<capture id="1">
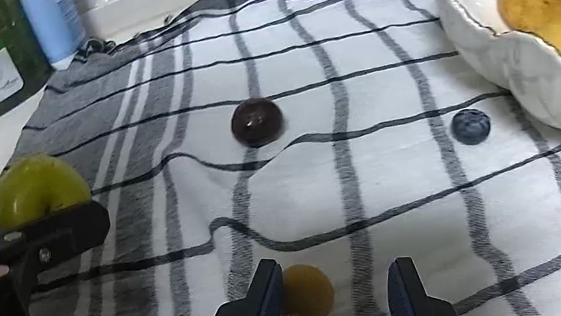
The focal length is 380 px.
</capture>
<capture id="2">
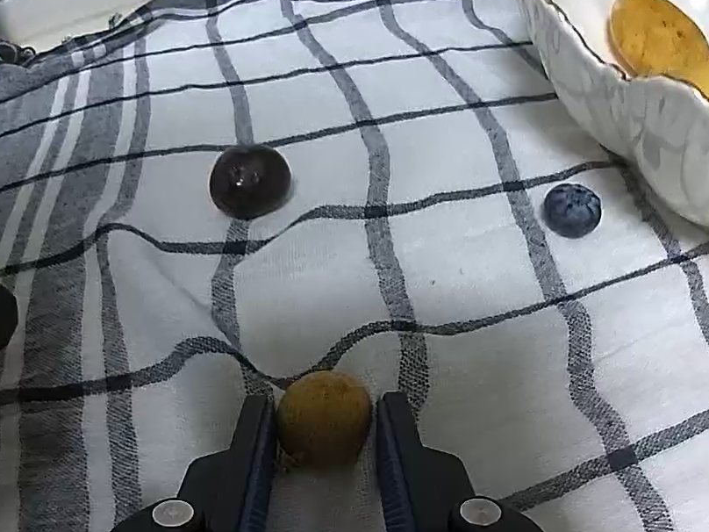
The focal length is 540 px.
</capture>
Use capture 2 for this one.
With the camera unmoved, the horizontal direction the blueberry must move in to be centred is left.
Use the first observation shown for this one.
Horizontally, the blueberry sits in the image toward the right.
